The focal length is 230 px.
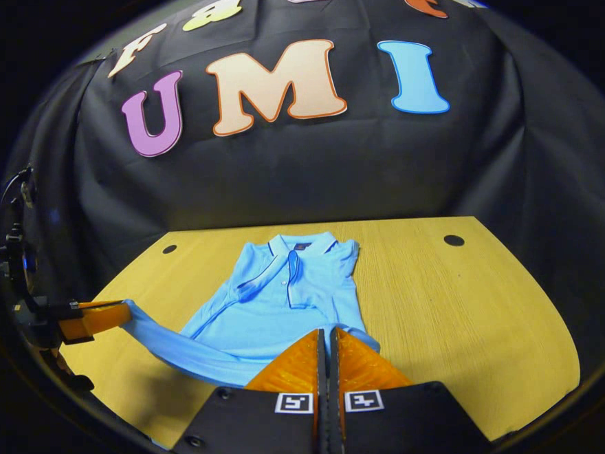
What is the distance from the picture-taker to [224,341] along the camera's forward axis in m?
0.289

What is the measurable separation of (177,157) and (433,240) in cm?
74.3

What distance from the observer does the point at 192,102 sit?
0.470 meters

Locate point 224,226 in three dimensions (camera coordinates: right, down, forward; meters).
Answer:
(-0.254, -0.003, 0.683)

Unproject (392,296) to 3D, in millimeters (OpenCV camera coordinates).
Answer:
(151, 133, 333)

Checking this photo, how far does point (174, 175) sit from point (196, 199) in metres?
0.112

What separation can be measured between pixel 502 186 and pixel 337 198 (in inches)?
22.70

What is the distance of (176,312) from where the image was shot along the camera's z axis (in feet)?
1.181

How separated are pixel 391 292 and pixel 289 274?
19.0cm

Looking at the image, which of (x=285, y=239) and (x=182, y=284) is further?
(x=285, y=239)

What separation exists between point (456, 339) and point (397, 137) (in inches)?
20.67

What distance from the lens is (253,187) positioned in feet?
1.959

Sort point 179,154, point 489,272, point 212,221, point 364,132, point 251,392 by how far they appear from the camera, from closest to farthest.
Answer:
point 251,392
point 489,272
point 364,132
point 179,154
point 212,221

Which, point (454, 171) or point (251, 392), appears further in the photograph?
point (454, 171)

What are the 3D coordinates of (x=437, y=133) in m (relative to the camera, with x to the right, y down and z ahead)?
(0.354, -0.294, 0.461)

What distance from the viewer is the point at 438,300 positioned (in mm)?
296

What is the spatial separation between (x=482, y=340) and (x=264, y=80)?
0.755 m

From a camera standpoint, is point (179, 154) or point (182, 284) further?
point (179, 154)

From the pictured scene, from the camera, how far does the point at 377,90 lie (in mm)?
437

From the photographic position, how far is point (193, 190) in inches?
24.04

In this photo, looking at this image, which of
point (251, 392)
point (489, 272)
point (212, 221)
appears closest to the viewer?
point (251, 392)

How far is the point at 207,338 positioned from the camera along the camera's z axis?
295 mm

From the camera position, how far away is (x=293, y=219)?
0.640 meters
